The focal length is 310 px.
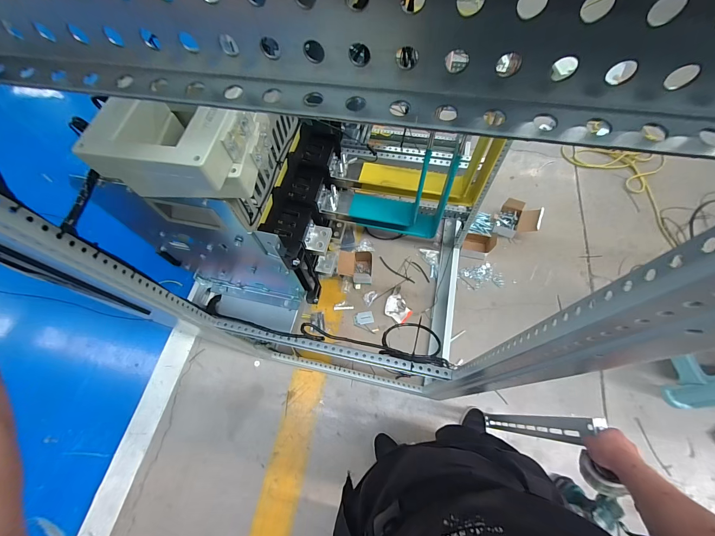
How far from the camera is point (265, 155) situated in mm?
454

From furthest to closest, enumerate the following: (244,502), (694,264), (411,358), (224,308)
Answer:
(244,502) → (224,308) → (411,358) → (694,264)

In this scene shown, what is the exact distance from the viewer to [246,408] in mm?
1233

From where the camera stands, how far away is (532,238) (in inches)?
59.53

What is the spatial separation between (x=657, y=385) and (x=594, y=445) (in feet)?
3.898

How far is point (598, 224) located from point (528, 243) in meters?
0.450

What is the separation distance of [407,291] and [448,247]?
1.083ft

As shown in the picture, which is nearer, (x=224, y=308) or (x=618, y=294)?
(x=618, y=294)

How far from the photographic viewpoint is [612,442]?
484 mm

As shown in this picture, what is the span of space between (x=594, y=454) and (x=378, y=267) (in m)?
1.097

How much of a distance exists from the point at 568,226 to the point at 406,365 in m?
1.422

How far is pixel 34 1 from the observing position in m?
0.138

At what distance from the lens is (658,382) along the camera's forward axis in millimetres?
1290

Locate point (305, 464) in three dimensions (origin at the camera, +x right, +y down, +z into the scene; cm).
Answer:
(-20.0, 75.4, 118.3)

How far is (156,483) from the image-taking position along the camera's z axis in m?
1.151

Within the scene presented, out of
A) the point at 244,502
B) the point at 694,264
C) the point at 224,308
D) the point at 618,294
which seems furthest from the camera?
the point at 244,502

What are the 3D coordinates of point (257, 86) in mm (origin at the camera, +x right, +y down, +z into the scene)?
(-48, -86, 145)

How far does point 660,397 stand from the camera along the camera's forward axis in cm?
128.6

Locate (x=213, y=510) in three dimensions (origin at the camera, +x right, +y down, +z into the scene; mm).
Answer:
(-521, 876, 1111)

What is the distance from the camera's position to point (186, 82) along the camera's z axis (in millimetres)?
151

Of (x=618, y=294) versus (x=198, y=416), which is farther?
(x=198, y=416)

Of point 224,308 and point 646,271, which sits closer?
point 646,271

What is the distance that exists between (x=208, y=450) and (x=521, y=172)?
2.054 meters
